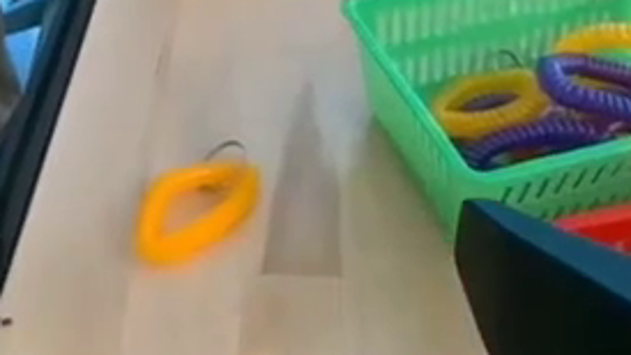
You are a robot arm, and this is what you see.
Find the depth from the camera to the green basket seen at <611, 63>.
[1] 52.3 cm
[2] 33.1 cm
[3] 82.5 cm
2
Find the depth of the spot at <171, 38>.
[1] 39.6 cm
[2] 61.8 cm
1
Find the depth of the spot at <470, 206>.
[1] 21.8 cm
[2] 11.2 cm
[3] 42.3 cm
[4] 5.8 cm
2
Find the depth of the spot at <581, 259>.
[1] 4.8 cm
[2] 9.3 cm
2
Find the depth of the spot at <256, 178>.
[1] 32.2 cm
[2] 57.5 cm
1
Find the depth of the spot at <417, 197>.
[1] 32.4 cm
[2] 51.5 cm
1
